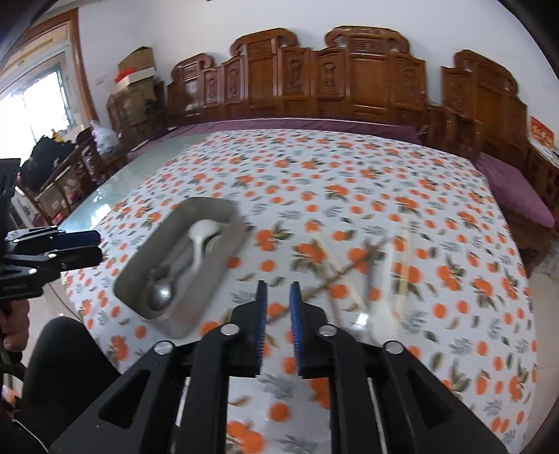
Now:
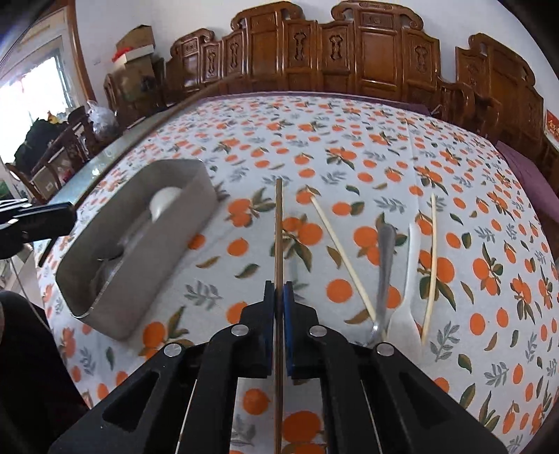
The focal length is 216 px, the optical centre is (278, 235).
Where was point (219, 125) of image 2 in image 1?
[232, 160]
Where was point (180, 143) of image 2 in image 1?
[199, 176]
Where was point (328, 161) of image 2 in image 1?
[328, 197]
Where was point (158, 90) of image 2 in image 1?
[159, 113]
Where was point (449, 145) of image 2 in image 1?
[428, 172]
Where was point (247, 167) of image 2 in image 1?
[264, 203]
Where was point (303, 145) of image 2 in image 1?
[307, 183]
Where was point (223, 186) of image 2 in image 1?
[246, 218]
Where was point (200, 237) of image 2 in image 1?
[237, 259]
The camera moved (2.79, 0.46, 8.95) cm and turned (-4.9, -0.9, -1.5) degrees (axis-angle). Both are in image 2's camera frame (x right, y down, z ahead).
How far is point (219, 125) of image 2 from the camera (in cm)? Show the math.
Same point in image 1: (232, 160)
Lens distortion: too large to triangulate
Depth by eye ~ 45.4 cm
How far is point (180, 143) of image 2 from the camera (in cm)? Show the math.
Same point in image 1: (199, 176)
Lens distortion: too large to triangulate
Depth by eye ~ 41.9 cm
